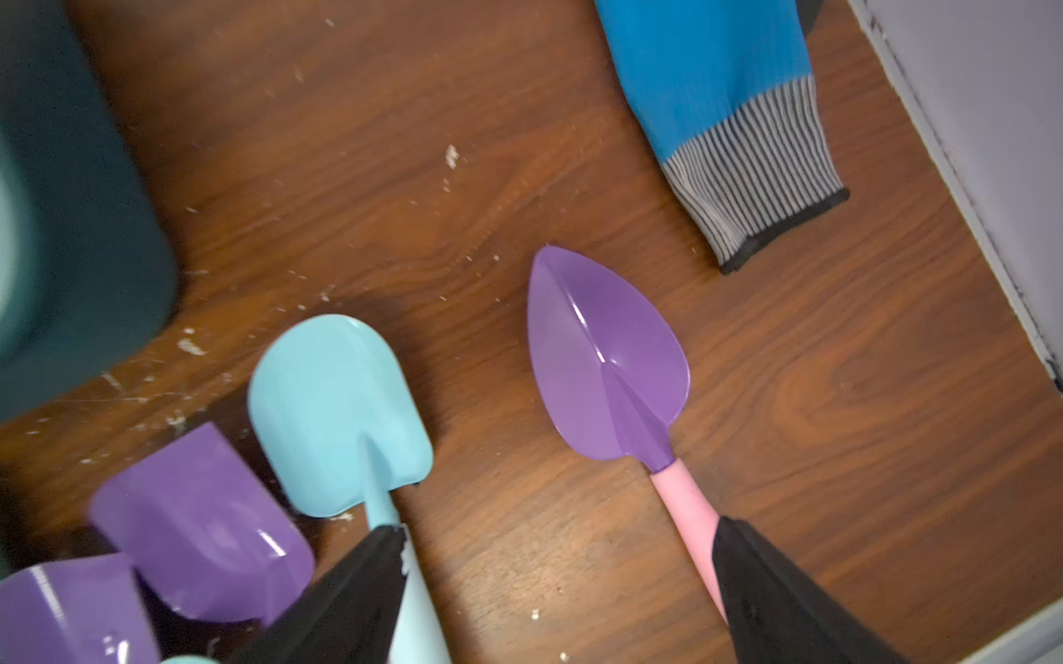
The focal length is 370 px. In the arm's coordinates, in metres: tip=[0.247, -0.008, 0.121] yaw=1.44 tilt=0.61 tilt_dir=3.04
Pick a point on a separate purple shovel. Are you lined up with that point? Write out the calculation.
Separate purple shovel: at (186, 510)
Spot straight below the gripper: (559, 467)
Error right in the picture ≈ -0.181 m
Error up in the picture ≈ -0.017 m
Picture right, in the arm's axes = (cos(yaw), sin(yaw)) = (cos(1.44), sin(1.44)) = (0.130, 0.991)
Picture up, in the arm's axes = (-sin(yaw), cos(yaw)) = (-0.991, 0.130)
Move = error right * picture right + error up * picture up = -0.181 * (0.130, 0.991) + (-0.017) * (-0.991, 0.130) = (-0.007, -0.182) m
New position = tip + move = (0.247, -0.008) + (-0.007, -0.182) = (0.240, -0.190) m
Distance to move = sqrt((-0.007)^2 + (-0.182)^2) = 0.182 m
Lined up (within 0.02 m)? 0.182 >= 0.02, so no
